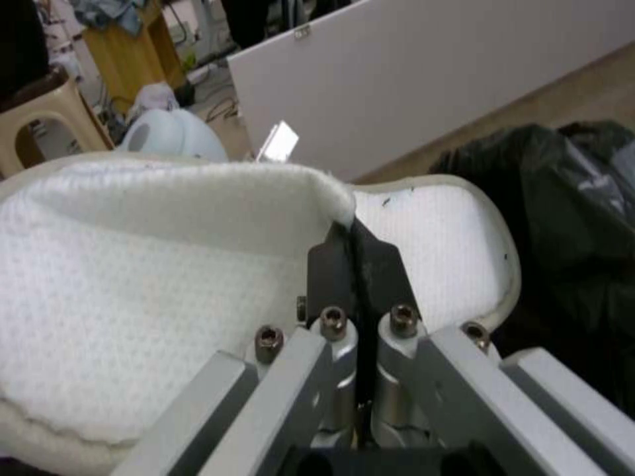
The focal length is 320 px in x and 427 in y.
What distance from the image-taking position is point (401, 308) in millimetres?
93

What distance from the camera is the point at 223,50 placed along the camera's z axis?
2.922 m

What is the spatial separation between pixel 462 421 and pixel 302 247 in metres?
0.096

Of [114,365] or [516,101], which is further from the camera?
[516,101]

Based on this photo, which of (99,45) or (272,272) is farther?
(99,45)

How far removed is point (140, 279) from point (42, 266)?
39mm

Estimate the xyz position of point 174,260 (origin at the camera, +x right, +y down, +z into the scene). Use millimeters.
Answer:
(-69, 7, 155)

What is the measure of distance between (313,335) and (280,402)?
0.062 feet

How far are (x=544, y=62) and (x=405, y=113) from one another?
56.6 cm

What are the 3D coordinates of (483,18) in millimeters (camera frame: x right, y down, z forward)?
(531, -535, 1033)

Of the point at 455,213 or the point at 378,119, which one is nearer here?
the point at 455,213

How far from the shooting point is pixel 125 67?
2217mm

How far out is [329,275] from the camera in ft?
0.362

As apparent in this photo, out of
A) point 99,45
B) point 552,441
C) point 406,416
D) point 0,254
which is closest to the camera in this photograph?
point 552,441

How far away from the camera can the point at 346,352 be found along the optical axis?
8.7 cm

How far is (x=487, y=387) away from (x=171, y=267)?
0.136 m

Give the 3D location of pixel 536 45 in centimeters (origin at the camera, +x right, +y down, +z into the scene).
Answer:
(77.1, -51.3, 113.1)

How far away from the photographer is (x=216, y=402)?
71mm

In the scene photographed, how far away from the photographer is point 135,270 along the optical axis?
150 millimetres

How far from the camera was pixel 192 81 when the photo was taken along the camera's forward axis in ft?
8.605

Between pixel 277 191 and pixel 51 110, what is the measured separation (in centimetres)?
143.8

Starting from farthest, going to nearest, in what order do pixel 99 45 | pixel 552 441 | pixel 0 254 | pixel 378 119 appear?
pixel 99 45 > pixel 378 119 > pixel 0 254 > pixel 552 441

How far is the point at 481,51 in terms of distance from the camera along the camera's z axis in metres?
1.074
